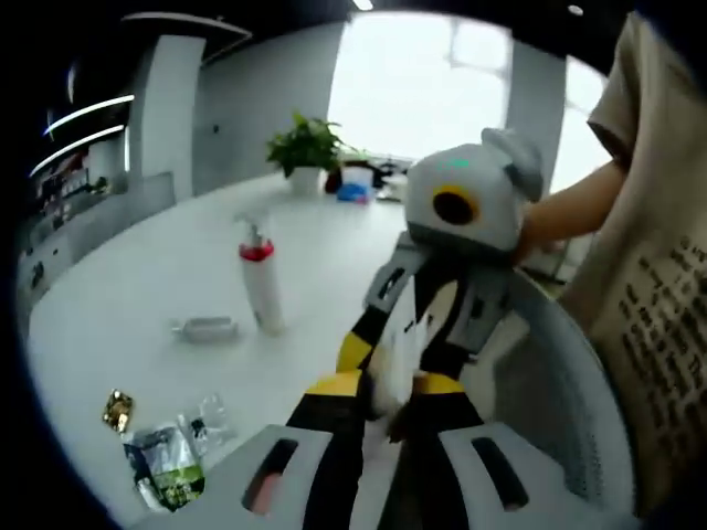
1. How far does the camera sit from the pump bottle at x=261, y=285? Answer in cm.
25.0
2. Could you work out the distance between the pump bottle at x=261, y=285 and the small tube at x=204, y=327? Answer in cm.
11.6
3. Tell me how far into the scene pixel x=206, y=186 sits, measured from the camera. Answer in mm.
2551
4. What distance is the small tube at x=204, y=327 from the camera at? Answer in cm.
25.0
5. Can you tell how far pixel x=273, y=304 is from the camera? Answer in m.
0.273
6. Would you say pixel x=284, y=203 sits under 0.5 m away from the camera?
No.
